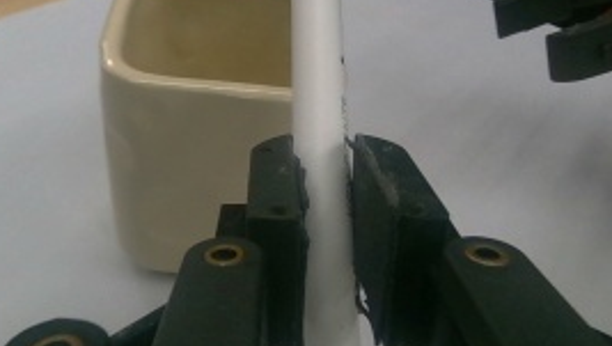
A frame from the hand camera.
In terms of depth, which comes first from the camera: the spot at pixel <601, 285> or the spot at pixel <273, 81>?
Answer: Pretty sure it's the spot at pixel <273, 81>.
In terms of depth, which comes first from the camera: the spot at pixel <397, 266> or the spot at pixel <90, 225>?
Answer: Pretty sure it's the spot at pixel <397, 266>.
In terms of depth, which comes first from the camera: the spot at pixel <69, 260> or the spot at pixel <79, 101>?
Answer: Pretty sure it's the spot at pixel <69, 260>.
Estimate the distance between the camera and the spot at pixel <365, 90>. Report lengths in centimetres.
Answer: Roughly 36.7 cm from the viewpoint.
